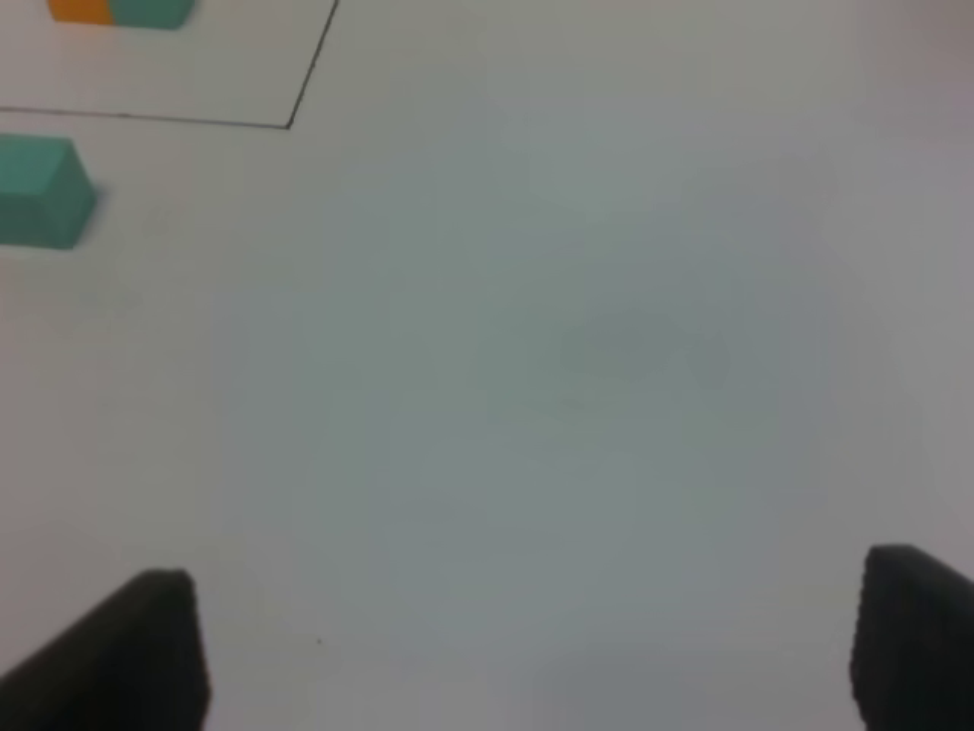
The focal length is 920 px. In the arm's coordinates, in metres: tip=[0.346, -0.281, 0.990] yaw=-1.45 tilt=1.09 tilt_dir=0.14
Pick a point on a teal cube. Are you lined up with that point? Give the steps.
Teal cube: at (37, 189)
Going straight down, the gripper lands: below the picture
Error right in the picture: about -0.218 m
Error up in the picture: about 0.304 m
Picture right, in the arm's axes = (cos(yaw), sin(yaw)) = (cos(-1.45), sin(-1.45)) = (0.121, -0.993)
Picture up, in the arm's axes = (-sin(yaw), cos(yaw)) = (0.993, 0.121)
Move = error right * picture right + error up * picture up = -0.218 * (0.121, -0.993) + 0.304 * (0.993, 0.121) = (0.275, 0.253) m
New position = tip + move = (0.346, -0.281) + (0.275, 0.253) = (0.621, -0.028) m
Distance to move = sqrt(0.275^2 + 0.253^2) = 0.374 m
Lined up (within 0.02 m)? 0.374 >= 0.02, so no
